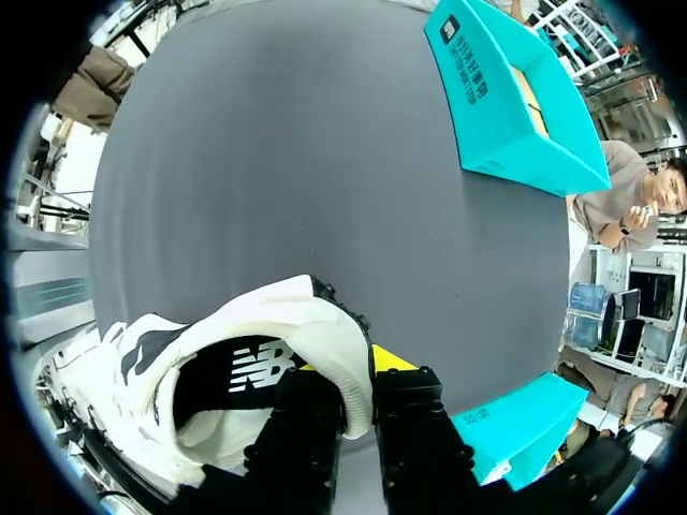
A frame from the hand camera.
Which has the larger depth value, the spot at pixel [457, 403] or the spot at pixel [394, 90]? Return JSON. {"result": "spot at pixel [457, 403]"}
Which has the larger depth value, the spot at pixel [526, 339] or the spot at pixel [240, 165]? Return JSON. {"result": "spot at pixel [526, 339]"}
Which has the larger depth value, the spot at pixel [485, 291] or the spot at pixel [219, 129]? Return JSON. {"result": "spot at pixel [485, 291]"}
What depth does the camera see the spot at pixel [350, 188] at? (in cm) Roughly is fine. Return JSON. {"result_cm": 25}
